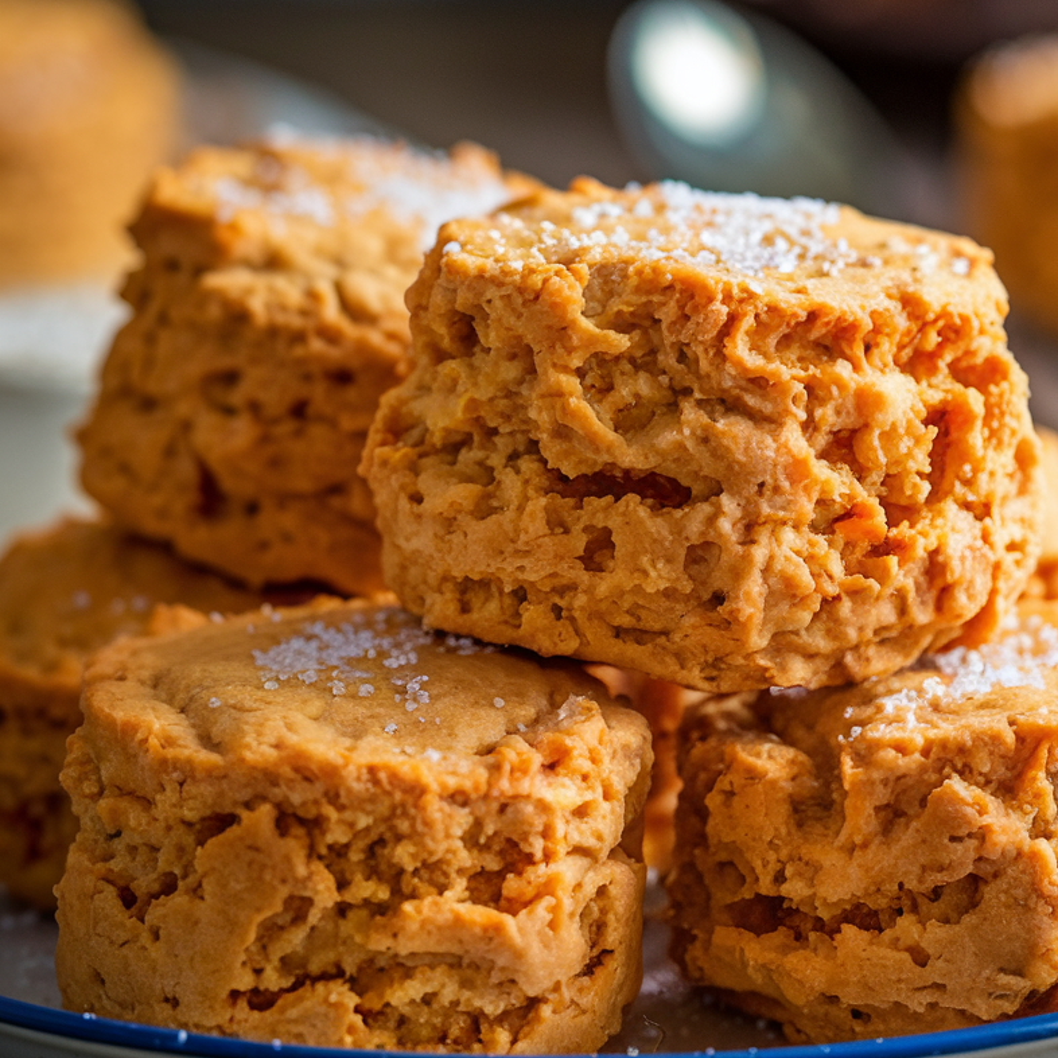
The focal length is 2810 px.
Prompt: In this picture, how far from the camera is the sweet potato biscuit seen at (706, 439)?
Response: Maybe 26.2 cm.

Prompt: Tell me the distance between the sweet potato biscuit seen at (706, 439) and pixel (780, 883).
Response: Close to 4.5 cm.

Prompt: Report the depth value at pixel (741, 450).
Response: Roughly 26.1 cm.

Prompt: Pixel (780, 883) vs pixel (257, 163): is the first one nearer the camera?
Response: yes

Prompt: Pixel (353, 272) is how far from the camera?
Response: 30.5 cm, roughly.

